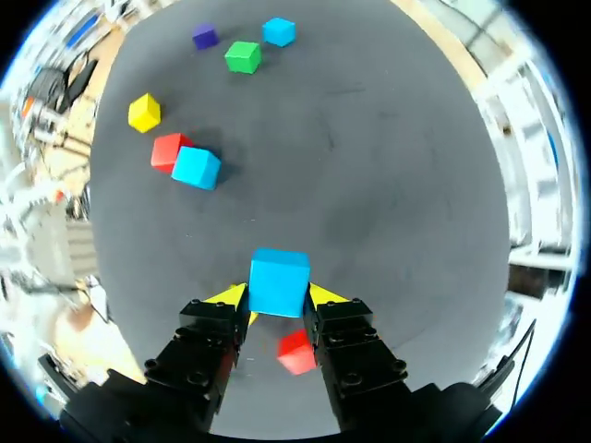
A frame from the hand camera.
What's the distance from my viewpoint to the held blue cube at (280,278)? Give it in centimeters.
About 9.4 centimeters
Quick sanity check: point (394,104) more than 40 centimeters out from the camera?
No
i need the depth for point (445,280)
Give it in centimeters.
About 16.5 centimeters
Please determine how far apart point (134,137) and point (125,182) are. Give it in centimeters.
About 6.0 centimeters
What depth does the camera see point (134,137) at? Give it in centimeters.
About 18.0 centimeters
From this vantage point, how far off is point (299,162)? Give it in centimeters.
About 17.4 centimeters
Measure how far point (394,104) and point (299,162) are from each other. Give it in centimeters.
About 14.2 centimeters
the depth at point (125,182)? Give it in centimeters.
About 17.7 centimeters
